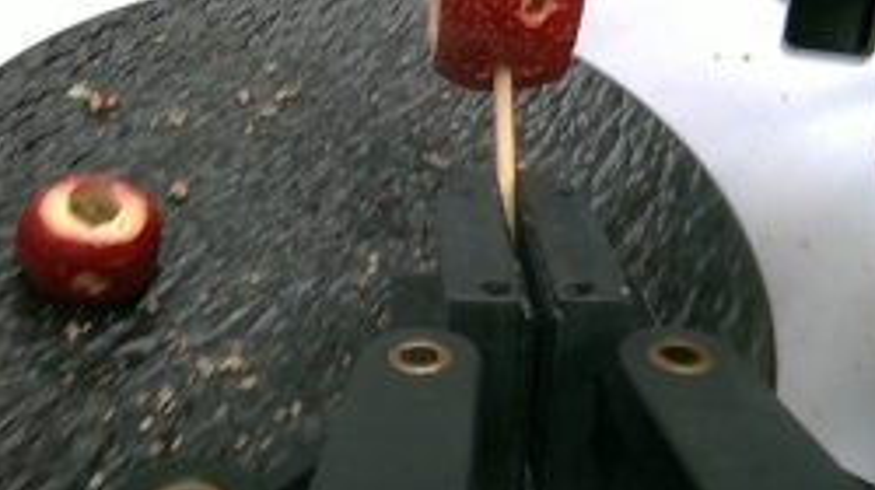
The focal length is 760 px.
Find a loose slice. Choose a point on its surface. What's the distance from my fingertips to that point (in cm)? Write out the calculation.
Where the fingertips would meet: at (492, 243), depth ~ 11.4 cm
Loose slice: at (92, 236), depth ~ 15.8 cm
Ahead = object depth - fingertip depth = 15.8 - 11.4 = 4.4 cm
Right of the fingertips ~ -7.9 cm
Down from the fingertips ~ 0.2 cm
Straight-line distance = sqrt(ahead**2 + right**2 + down**2) = sqrt(4.4**2 + (-7.9)**2 + 0.2**2) = 9.0 cm
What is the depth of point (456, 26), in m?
0.089
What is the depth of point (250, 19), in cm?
24.3
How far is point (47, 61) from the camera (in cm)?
20.7
